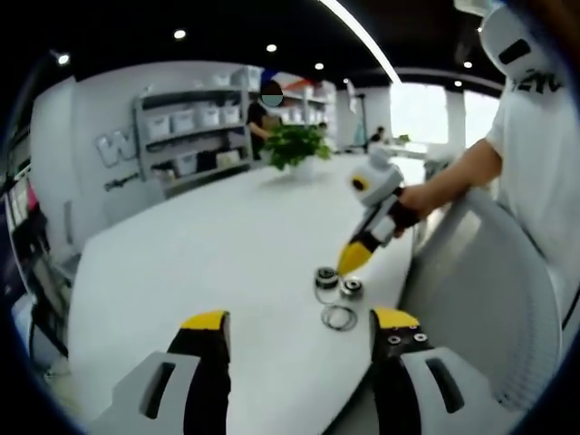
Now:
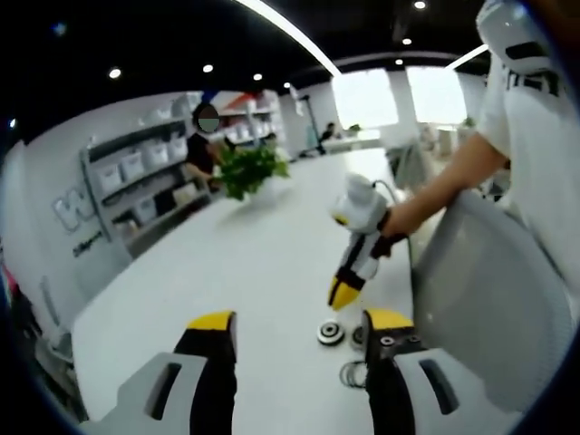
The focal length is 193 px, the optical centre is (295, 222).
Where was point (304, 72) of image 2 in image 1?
[364, 72]
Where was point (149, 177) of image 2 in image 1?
[196, 135]
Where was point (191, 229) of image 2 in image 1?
[228, 187]
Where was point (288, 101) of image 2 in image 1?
[344, 96]
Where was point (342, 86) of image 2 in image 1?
[399, 94]
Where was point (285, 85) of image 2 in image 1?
[344, 81]
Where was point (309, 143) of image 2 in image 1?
[356, 140]
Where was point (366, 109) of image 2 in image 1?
[418, 122]
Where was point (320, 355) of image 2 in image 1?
[313, 297]
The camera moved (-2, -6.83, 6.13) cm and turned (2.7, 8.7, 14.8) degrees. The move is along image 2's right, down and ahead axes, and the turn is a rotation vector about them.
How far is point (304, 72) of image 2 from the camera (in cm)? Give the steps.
Match in image 1: (364, 72)
Lens distortion: too large to triangulate
Depth ≈ 365.1 cm
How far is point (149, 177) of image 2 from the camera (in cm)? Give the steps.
Match in image 1: (196, 135)
Lens distortion: too large to triangulate
Depth ≈ 201.7 cm
